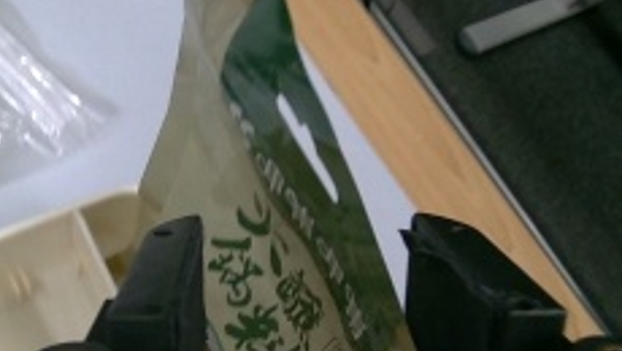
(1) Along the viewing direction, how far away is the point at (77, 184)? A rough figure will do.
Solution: 26 cm.
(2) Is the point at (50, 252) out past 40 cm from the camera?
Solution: No.
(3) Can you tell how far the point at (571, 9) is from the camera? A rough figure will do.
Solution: 159 cm.
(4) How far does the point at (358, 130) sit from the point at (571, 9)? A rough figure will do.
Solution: 146 cm.
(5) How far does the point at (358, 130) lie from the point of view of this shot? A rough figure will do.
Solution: 33 cm.
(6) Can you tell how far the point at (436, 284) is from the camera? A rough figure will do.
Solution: 9 cm.
